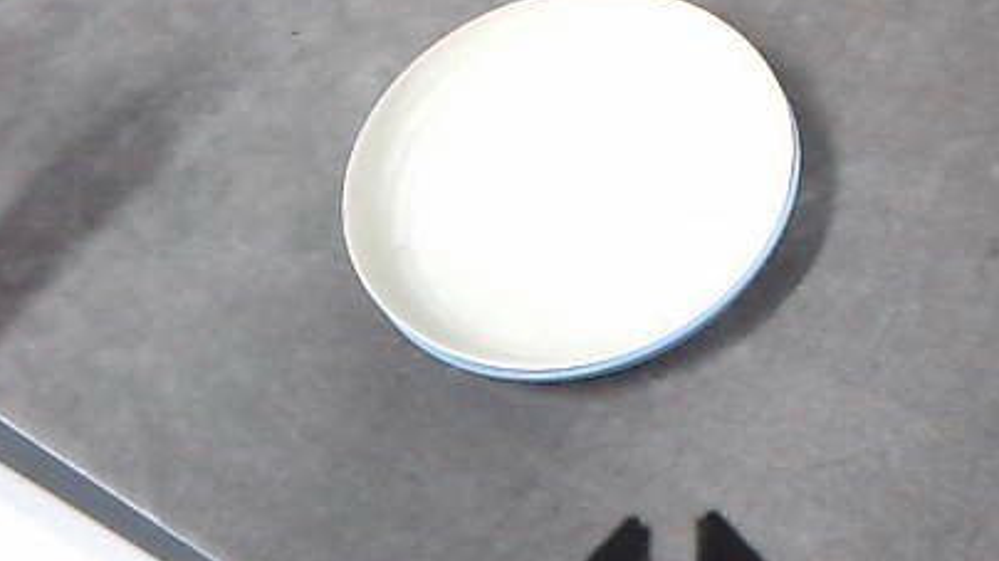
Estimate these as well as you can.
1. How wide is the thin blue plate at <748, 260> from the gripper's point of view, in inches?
roughly 7.9 in
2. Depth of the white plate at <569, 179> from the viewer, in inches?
roughly 20.1 in
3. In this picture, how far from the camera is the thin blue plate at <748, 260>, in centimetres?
roughly 44.8 cm
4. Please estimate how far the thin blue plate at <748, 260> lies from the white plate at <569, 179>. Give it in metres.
roughly 0.107 m
